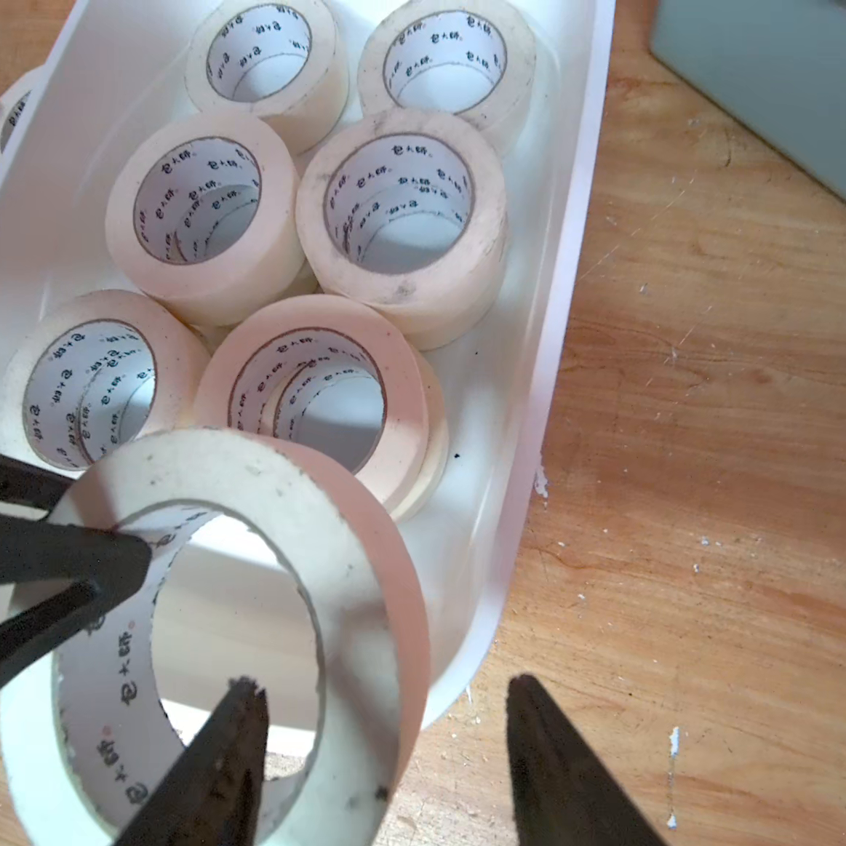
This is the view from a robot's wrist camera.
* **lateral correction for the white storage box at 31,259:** left
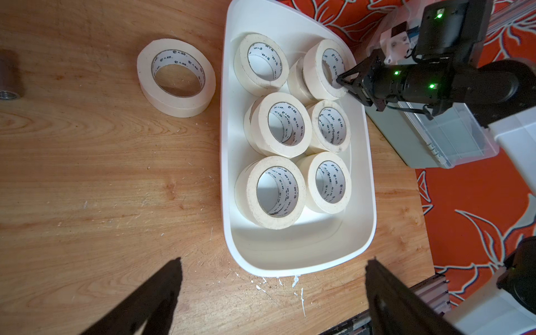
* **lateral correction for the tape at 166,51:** left
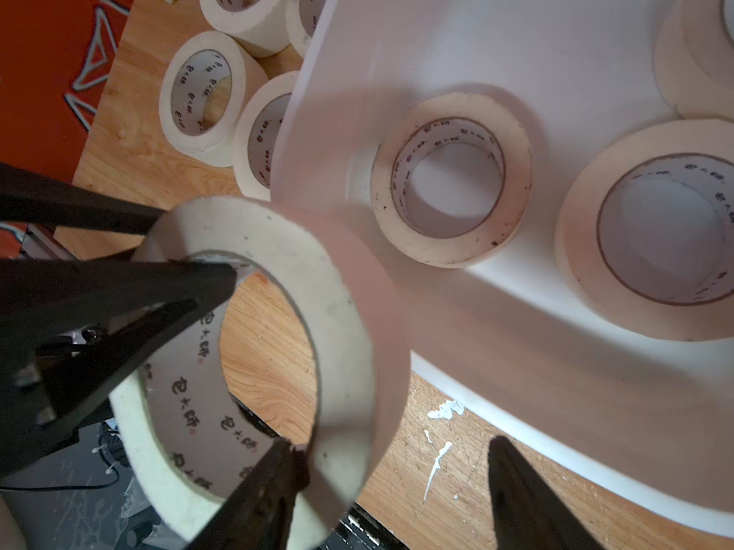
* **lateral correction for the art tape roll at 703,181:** right
